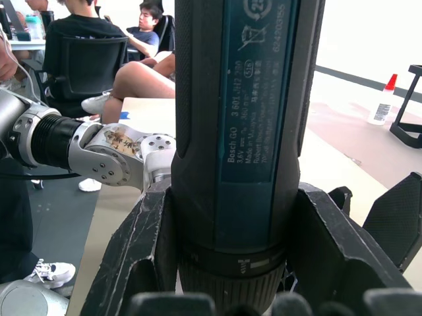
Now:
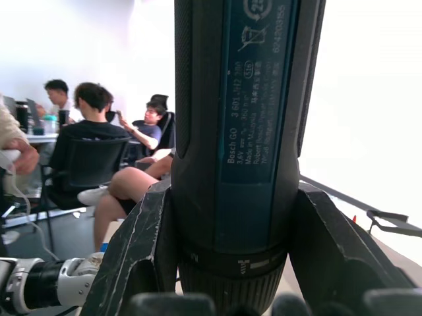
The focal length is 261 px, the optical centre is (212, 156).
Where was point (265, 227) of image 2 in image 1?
on the gripper
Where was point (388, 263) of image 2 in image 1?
on the gripper
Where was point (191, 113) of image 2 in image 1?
on the gripper
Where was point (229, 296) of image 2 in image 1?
on the gripper
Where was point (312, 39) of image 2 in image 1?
on the gripper
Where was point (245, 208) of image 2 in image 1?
on the gripper
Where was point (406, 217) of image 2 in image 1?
out of view
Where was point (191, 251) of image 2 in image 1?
on the gripper
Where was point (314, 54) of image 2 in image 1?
on the gripper
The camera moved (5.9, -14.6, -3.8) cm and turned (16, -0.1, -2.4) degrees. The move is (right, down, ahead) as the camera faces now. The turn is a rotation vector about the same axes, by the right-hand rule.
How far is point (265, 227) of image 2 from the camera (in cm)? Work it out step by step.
Same point in image 1: it moves with the camera, so can't triangulate
Depth: about 7.0 cm
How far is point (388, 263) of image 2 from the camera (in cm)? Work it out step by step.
Same point in image 1: it moves with the camera, so can't triangulate
Depth: about 5.5 cm
